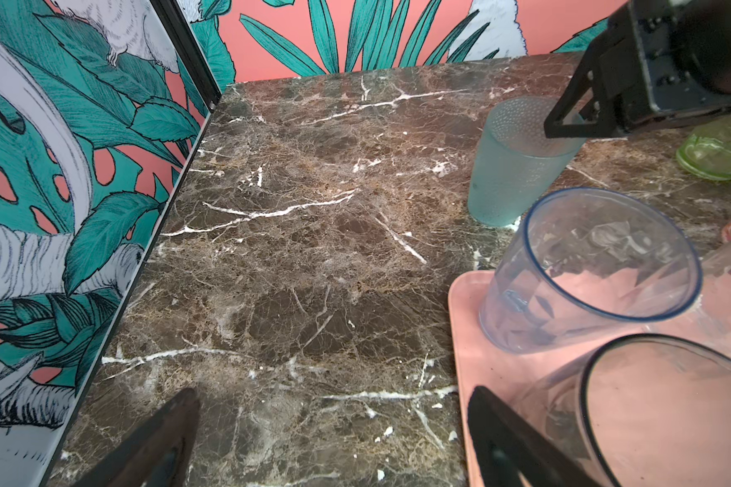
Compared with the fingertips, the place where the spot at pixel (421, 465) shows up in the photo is lower.
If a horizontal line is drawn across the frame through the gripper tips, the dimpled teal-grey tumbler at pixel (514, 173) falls above it.
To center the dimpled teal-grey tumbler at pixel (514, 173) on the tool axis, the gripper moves 17.2 cm to the right and 2.4 cm up.
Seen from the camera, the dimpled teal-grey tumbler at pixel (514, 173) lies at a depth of 25.7 cm.
